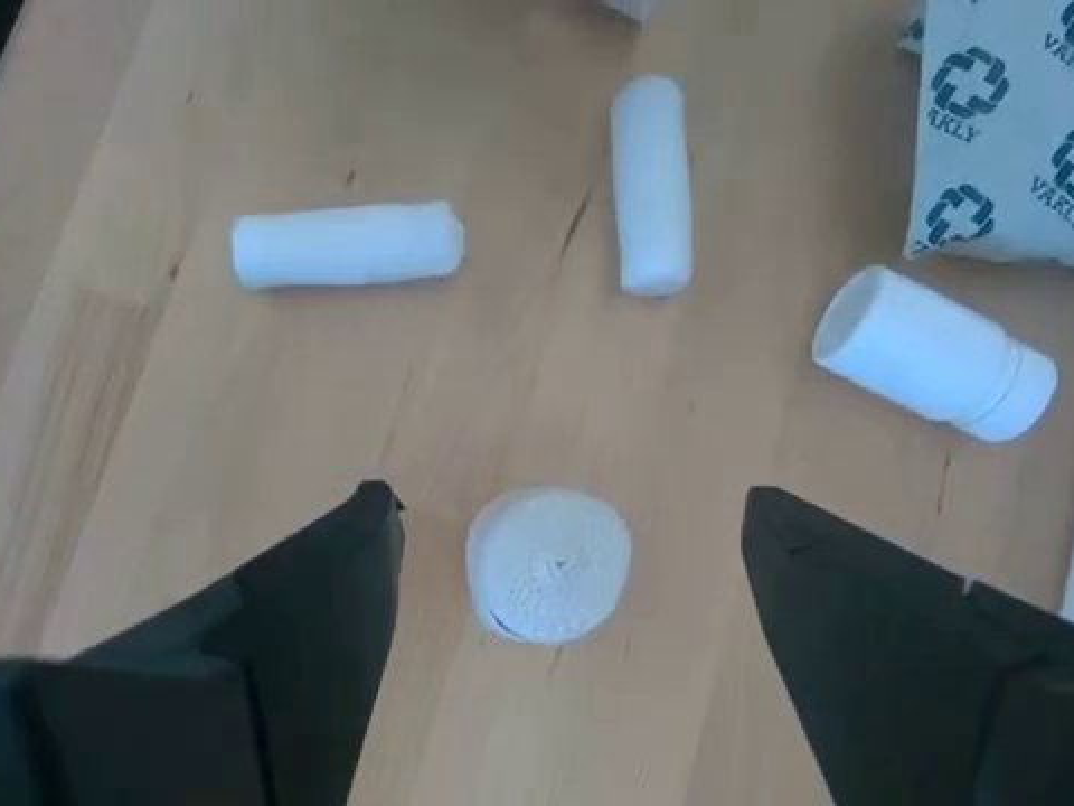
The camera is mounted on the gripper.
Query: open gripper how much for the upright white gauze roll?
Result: 49 millimeters
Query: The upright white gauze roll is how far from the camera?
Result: 214 millimeters
